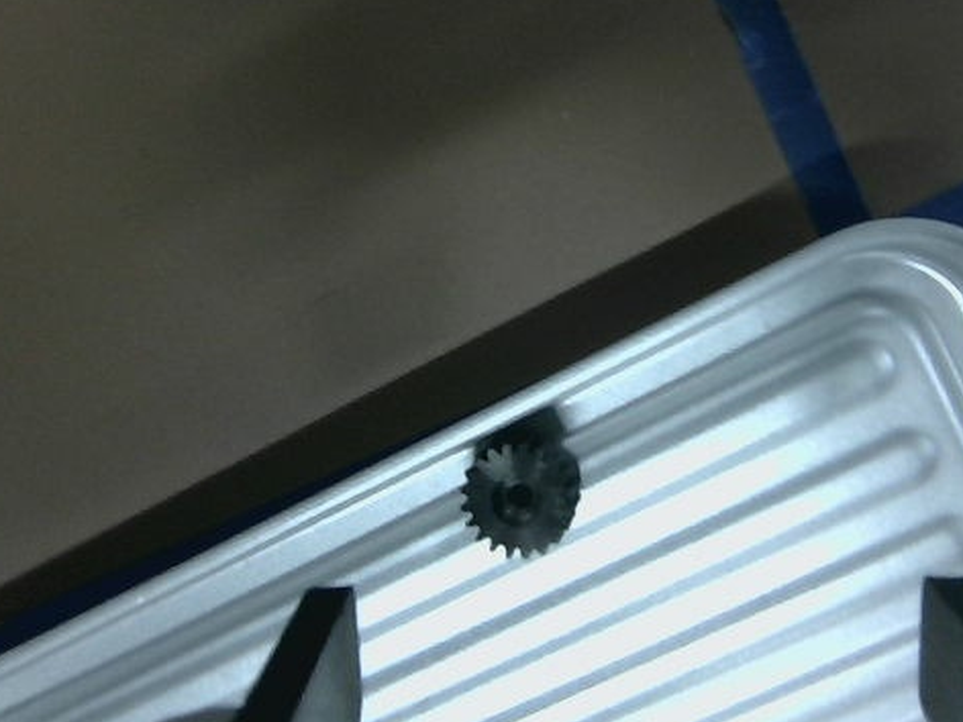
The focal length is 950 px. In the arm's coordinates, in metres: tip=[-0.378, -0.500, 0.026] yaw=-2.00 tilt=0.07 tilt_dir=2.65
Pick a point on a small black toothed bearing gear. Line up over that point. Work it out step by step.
Small black toothed bearing gear: pixel (521, 490)
Where the gripper would land: (622, 525)
Offset right in the image ≈ -0.019 m
Offset up in the image ≈ 0.012 m
Image right, in the arm's axes = (cos(yaw), sin(yaw)) = (cos(-2.00), sin(-2.00)) = (-0.416, -0.909)
Image up, in the arm's axes = (-sin(yaw), cos(yaw)) = (0.909, -0.416)
Move = offset right × image right + offset up × image up = -0.019 × (-0.416, -0.909) + 0.012 × (0.909, -0.416) = (0.019, 0.012) m
New position = tip + move = (-0.378, -0.500) + (0.019, 0.012) = (-0.359, -0.488) m
Length of the move = √(0.019² + 0.012²) = 0.022 m
Lined up before the move (within 0.02 m)? 0.022 ≥ 0.02, so no
